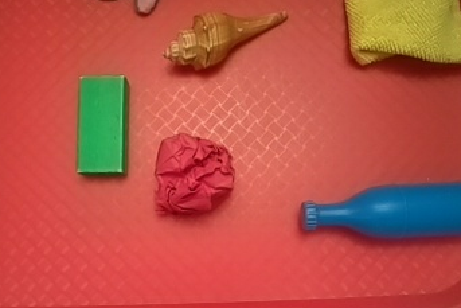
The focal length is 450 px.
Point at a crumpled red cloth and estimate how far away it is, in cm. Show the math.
Location: (194, 174)
Opposite edges: (155, 174), (234, 174)
Size in the image = 234 − 155 = 79 px
True size ≈ 4.9 cm
Distance = focal length × true size / size in the image = 450 × 4.9 / 79 = 27.9 cm
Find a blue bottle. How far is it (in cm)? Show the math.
Location: (405, 210)
Opposite edges: (397, 184), (399, 238)
Size in the image = √((399 − 397)² + (238 − 184)²) = 54 px
True size ≈ 3.3 cm
Distance = focal length × true size / size in the image = 450 × 3.3 / 54 = 27.5 cm
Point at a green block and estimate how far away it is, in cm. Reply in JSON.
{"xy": [102, 124], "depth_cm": 28.4}
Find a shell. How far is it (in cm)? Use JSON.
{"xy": [217, 38], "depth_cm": 28.2}
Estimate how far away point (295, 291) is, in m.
0.283
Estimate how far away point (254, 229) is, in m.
0.287
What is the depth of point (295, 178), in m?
0.289
